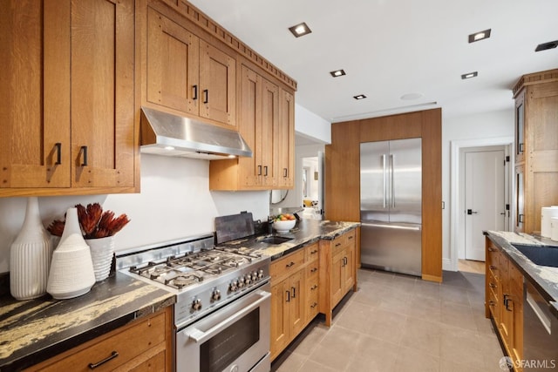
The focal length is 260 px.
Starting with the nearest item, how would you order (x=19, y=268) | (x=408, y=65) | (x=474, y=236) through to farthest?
(x=19, y=268) < (x=408, y=65) < (x=474, y=236)

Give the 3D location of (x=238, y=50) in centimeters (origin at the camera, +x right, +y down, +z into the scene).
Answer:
(-33, -112, 215)

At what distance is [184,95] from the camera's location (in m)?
1.74

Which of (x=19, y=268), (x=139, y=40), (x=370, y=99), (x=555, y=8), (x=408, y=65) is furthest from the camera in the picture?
(x=370, y=99)

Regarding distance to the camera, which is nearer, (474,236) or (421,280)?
(421,280)

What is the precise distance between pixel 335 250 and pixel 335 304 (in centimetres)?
60

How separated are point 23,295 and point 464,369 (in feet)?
9.52

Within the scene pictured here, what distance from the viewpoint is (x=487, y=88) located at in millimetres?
3133

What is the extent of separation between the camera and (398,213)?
4176 mm

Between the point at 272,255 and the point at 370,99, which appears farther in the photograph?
the point at 370,99

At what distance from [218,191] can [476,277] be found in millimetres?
4274

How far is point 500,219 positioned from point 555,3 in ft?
13.4

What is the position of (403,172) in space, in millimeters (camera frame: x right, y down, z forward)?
(1973, -208, 4133)

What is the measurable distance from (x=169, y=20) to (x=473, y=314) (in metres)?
4.02

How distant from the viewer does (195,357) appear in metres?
1.34

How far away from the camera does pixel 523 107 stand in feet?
9.35

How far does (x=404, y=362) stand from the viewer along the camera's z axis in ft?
6.99

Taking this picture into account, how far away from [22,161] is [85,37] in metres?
0.65

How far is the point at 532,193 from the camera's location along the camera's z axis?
272 cm

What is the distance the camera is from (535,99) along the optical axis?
2.73m

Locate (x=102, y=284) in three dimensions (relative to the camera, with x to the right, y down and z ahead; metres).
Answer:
(-0.93, 0.52, 1.37)

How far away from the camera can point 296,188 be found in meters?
5.56
